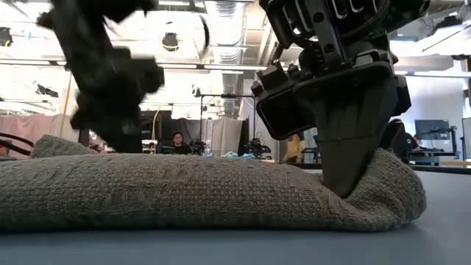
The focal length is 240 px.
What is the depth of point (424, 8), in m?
0.23
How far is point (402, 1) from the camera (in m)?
0.23
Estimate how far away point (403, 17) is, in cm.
23.9
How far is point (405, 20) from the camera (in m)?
0.24
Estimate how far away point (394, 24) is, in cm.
25.1
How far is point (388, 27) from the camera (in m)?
0.26
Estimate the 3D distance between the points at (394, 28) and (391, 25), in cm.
1.1
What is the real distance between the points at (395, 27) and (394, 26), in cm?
0.6
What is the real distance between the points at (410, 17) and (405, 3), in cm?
1.5
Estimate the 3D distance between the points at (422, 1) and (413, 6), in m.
0.008
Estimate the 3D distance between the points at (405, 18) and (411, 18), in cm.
0.7
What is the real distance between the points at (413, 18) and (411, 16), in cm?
0.9
